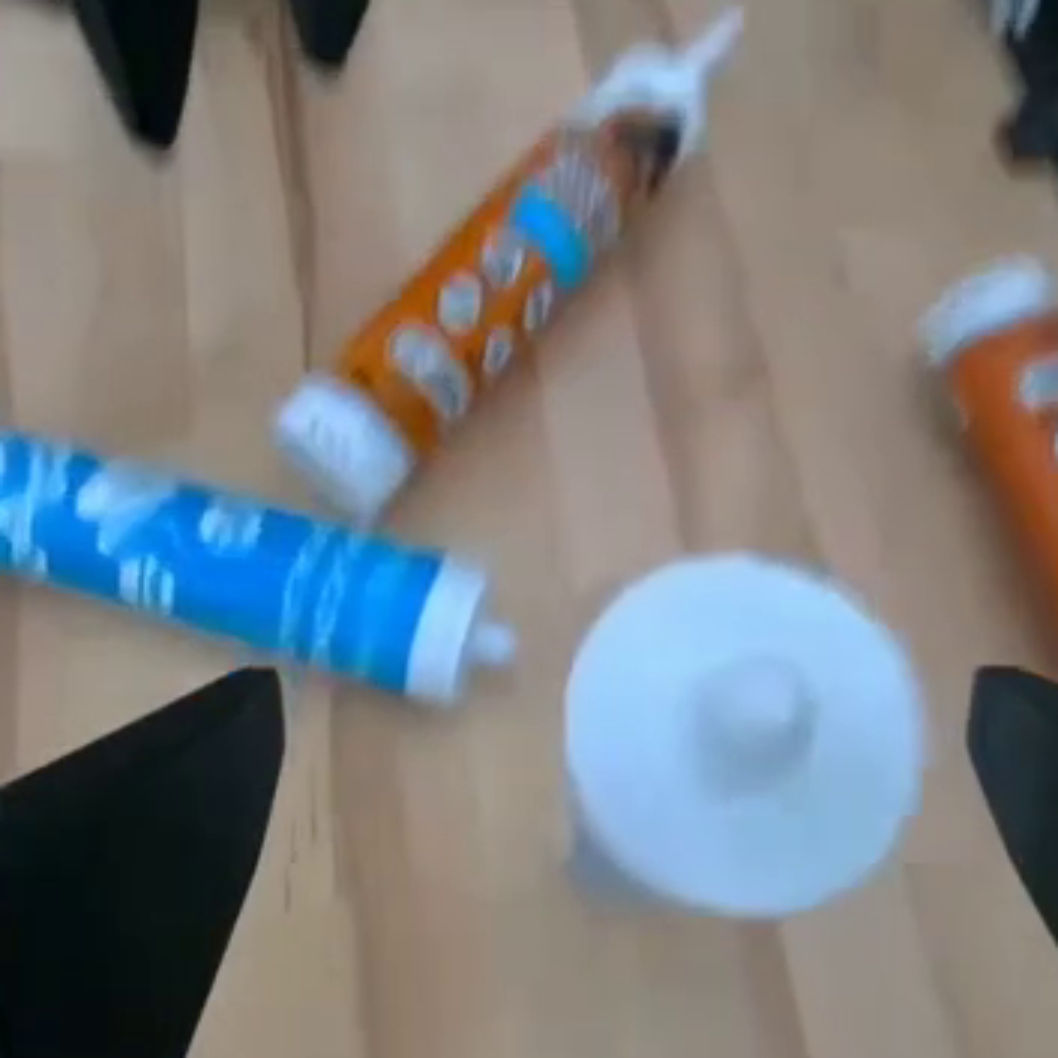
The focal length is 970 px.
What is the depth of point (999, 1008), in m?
0.312
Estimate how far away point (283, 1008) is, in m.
0.309
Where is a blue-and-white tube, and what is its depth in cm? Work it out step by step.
Location: (97, 526)
Edge pixels: (167, 620), (205, 490)
Size in pixels = √((205 - 167)² + (620 - 490)²) = 135 px
Actual size ≈ 4.5 cm
Distance = focal length × actual size / size in pixels = 970 × 4.5 / 135 = 32.3 cm
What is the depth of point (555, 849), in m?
0.328
